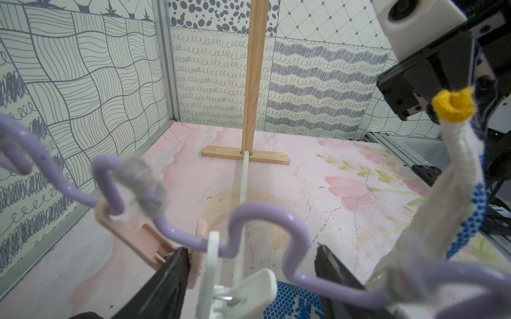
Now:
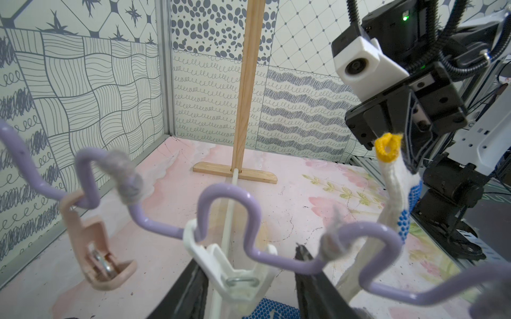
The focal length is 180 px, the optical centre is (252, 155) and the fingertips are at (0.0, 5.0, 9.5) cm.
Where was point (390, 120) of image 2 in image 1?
[444, 76]
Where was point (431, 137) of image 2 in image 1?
[495, 96]
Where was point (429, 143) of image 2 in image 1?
[494, 103]
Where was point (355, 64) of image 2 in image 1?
[402, 5]
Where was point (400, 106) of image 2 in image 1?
[458, 58]
